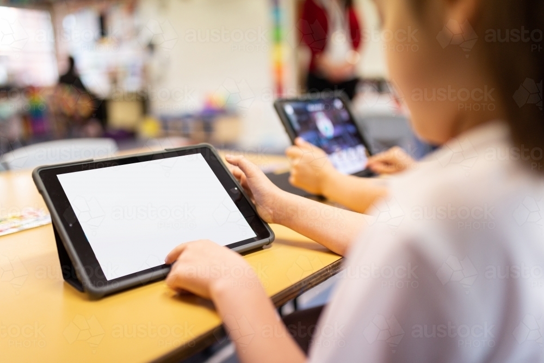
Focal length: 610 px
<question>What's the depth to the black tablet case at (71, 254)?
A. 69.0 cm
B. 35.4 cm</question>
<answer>A</answer>
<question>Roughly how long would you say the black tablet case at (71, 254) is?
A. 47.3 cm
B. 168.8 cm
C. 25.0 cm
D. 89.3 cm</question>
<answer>C</answer>
